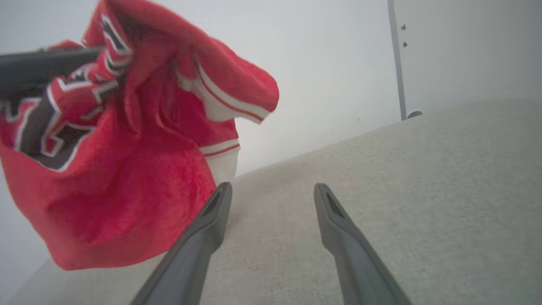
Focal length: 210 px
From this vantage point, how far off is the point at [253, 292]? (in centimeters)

19.6 centimeters

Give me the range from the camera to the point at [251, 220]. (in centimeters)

28.1 centimeters

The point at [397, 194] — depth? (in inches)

8.9 inches

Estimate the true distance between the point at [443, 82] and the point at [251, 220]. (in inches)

24.4 inches

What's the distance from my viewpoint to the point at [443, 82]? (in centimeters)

54.7 centimeters

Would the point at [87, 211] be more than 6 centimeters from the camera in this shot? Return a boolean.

True

